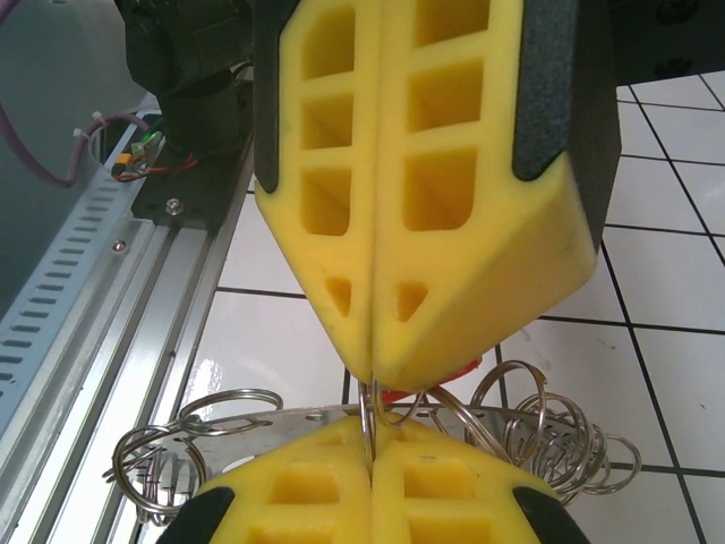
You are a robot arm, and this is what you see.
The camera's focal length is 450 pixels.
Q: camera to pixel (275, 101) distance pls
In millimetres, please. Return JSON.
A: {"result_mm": 74}
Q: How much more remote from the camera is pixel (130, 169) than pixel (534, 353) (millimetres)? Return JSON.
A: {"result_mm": 63}
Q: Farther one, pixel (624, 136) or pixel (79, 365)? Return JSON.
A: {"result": "pixel (624, 136)"}
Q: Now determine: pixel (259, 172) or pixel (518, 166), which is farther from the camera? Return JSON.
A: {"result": "pixel (259, 172)"}
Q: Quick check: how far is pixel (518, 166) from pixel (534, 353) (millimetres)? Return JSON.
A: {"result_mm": 277}
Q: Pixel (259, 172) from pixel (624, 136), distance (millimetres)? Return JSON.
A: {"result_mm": 499}
